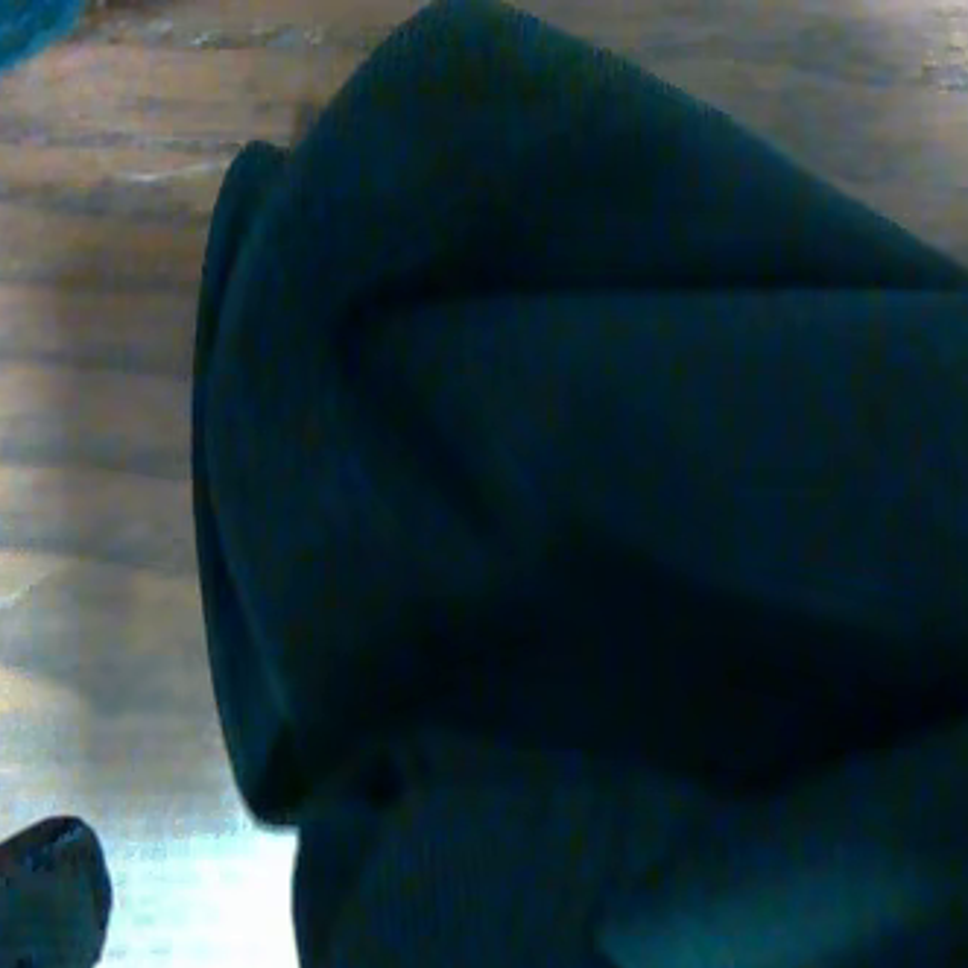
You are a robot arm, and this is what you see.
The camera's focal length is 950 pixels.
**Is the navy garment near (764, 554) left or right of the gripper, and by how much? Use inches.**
1.1 inches right

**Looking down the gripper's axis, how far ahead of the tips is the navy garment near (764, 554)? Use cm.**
roughly 3.5 centimetres

